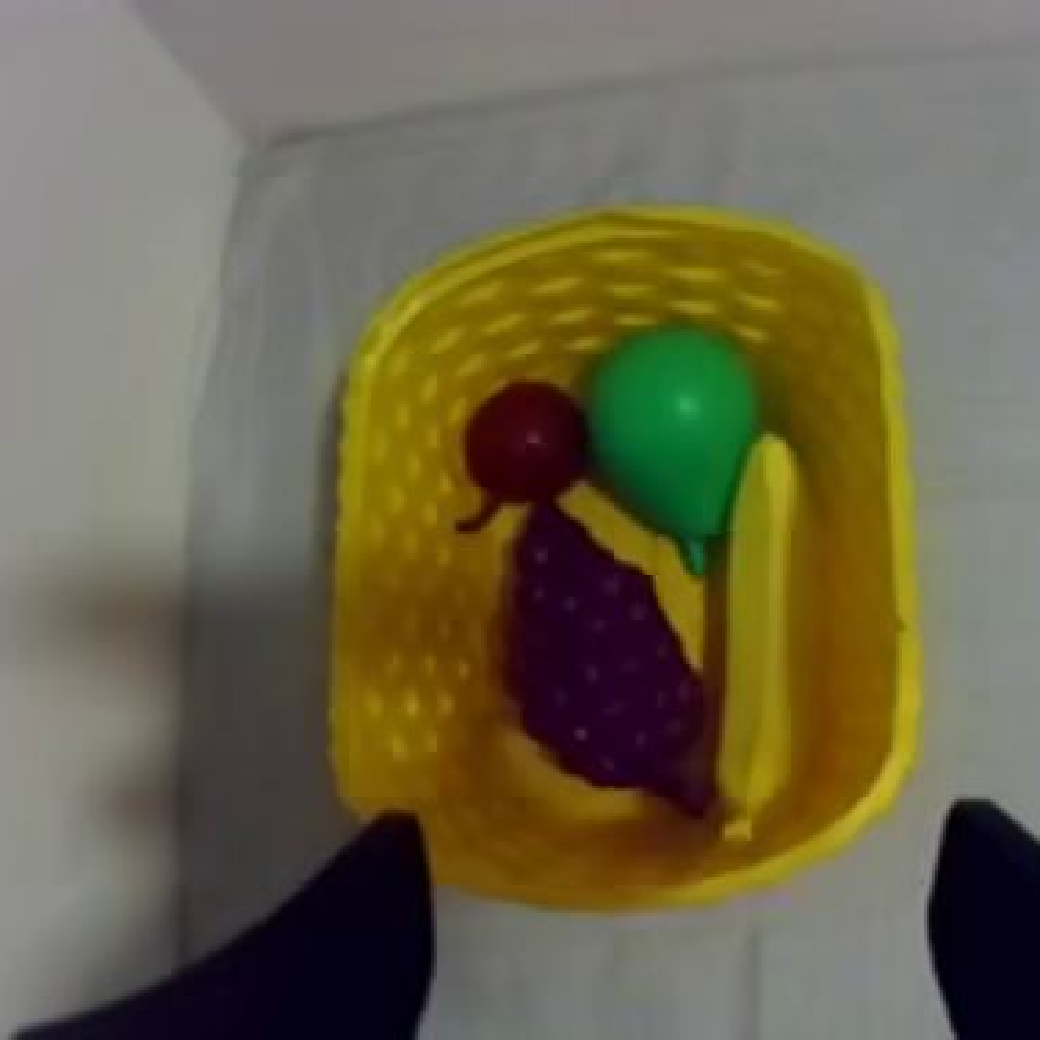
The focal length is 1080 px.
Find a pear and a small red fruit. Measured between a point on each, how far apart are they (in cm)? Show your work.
Pear: at (673, 419), depth ≈ 40.2 cm
Small red fruit: at (526, 438), depth ≈ 42.6 cm
Gap in the image plane ≈ 5.8 cm
Depth gap = 42.6 - 40.2 = 2.4 cm
Distance = √(gap in the image plane² + depth gap²) = √(5.8² + 2.4²) = 6.3 cm
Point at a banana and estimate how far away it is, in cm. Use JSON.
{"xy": [759, 637], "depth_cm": 37.8}
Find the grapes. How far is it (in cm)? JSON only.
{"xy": [601, 662], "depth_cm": 39.0}
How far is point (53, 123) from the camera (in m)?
0.38
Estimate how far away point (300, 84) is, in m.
0.51
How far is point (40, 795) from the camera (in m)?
0.39
